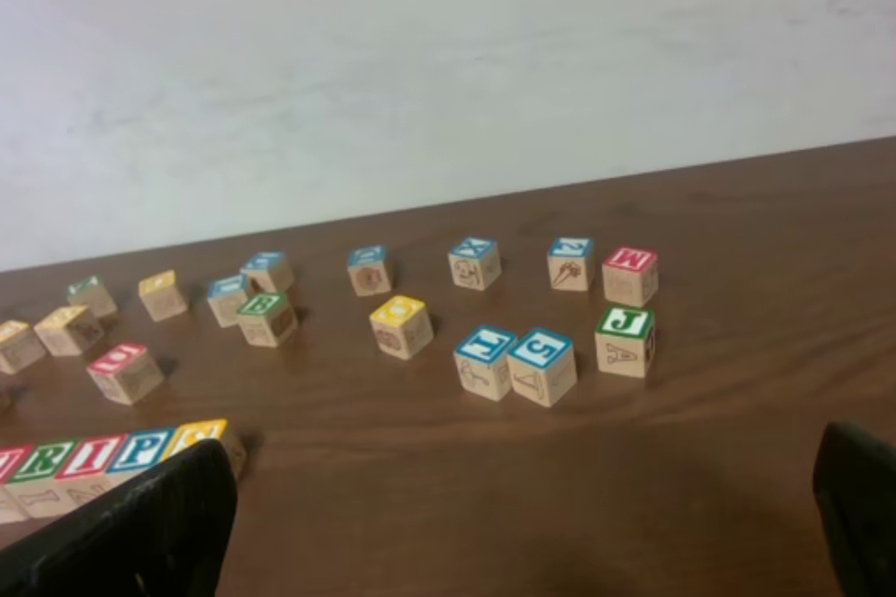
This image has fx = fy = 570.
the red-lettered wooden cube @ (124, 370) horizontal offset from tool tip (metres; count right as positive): -0.27
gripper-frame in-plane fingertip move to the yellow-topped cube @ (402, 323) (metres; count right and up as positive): (-0.08, -0.12)
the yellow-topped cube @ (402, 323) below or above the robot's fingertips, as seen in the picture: above
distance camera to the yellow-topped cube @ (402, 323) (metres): 0.38
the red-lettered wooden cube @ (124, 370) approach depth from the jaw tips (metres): 0.26
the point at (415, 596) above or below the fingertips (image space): below
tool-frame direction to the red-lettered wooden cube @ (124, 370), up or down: down
